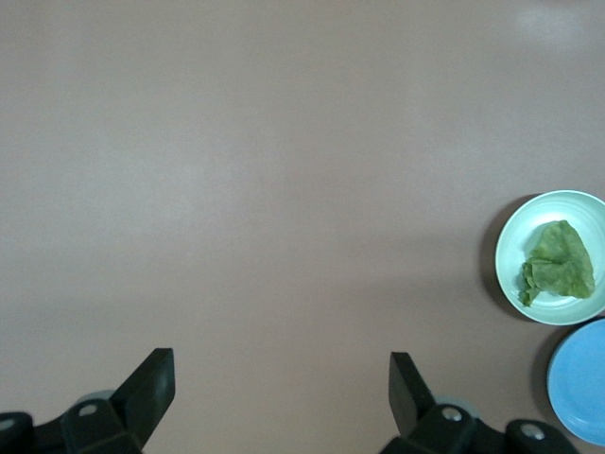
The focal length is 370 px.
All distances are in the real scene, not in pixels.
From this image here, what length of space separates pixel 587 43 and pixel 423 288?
426 mm

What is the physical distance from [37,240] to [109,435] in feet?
1.85

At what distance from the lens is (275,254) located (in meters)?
0.54

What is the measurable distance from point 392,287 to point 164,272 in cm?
34.1

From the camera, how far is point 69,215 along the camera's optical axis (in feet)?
1.75

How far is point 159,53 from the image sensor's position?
51.9 cm

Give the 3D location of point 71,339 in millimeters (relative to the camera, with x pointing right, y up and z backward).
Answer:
(-353, -163, -548)

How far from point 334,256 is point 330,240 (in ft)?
0.08

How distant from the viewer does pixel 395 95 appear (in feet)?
1.73

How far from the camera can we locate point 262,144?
1.740 feet

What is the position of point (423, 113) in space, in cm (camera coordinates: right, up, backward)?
(17.1, 17.0, -53.0)

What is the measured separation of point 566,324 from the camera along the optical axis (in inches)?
21.90

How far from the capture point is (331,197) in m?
0.54

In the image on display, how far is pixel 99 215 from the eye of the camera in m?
0.53

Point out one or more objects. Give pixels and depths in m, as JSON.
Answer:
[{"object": "lettuce", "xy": [560, 266], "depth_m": 0.528}]
